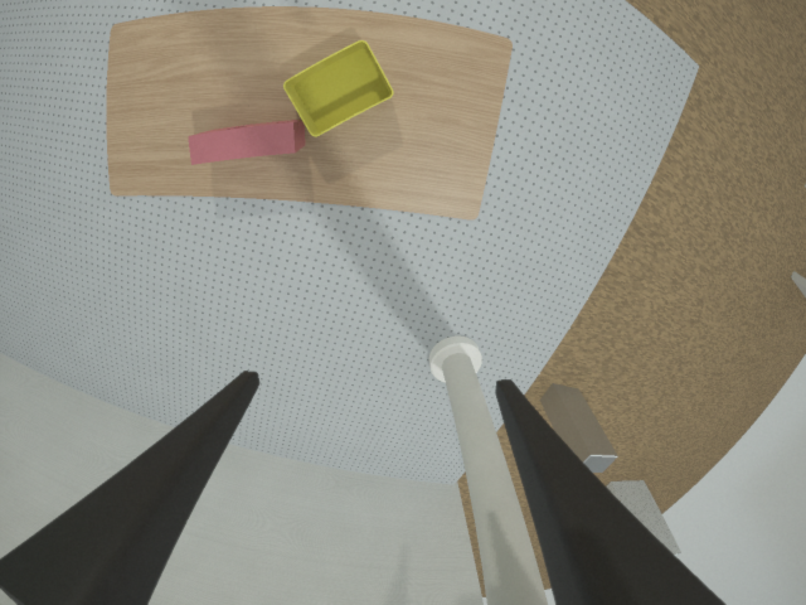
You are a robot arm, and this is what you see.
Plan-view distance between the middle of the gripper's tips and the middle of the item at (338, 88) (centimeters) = 11.1
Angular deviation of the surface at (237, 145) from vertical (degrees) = 90
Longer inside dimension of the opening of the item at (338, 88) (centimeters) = 10.2
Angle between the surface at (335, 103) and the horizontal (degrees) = 0
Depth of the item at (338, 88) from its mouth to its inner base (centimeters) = 5.8
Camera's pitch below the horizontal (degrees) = 59
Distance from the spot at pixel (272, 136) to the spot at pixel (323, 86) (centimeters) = 10.4
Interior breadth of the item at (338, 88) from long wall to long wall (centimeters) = 7.3
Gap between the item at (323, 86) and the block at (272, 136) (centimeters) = 0.8
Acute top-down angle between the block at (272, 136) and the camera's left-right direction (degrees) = 0
